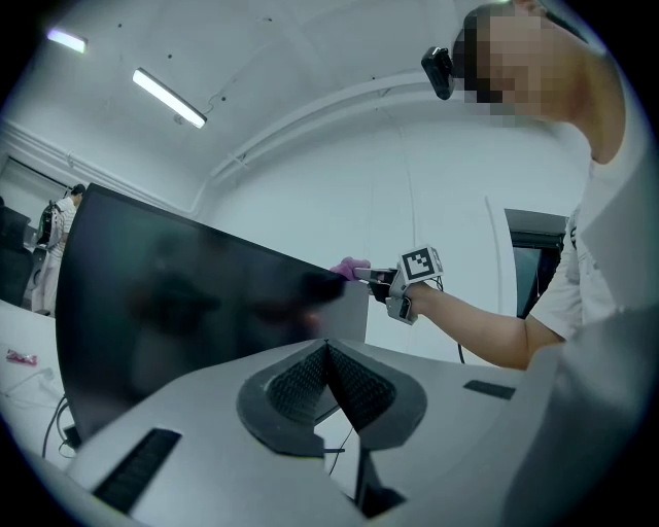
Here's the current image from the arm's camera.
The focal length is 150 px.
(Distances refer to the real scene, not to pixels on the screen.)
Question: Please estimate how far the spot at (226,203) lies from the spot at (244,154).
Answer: About 1.02m.

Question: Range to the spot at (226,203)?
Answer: About 2.54m.

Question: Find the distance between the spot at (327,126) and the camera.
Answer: About 1.72m.

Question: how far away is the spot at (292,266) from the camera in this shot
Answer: About 0.25m.

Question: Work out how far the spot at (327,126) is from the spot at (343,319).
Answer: About 2.43m.

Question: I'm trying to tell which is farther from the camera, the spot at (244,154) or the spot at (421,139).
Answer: The spot at (244,154).

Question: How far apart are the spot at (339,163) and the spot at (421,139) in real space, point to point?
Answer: About 0.82m.

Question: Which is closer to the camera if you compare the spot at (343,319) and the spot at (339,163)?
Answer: The spot at (343,319).

